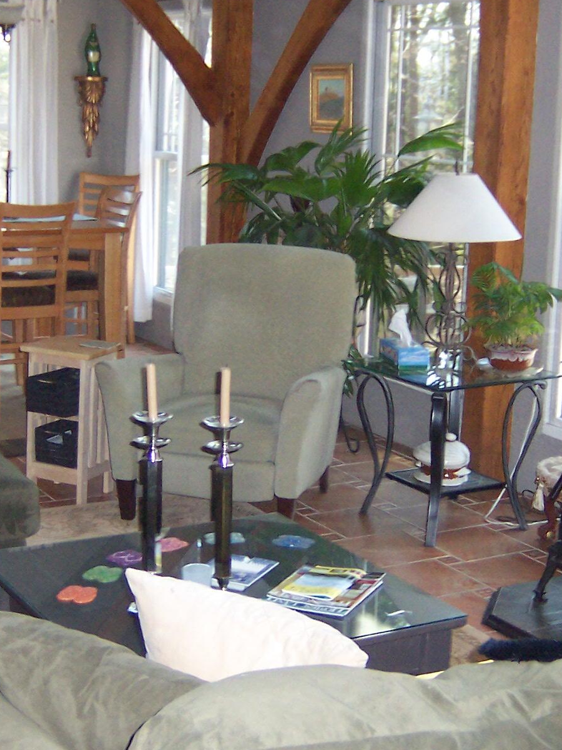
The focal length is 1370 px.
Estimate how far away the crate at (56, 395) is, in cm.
541.2
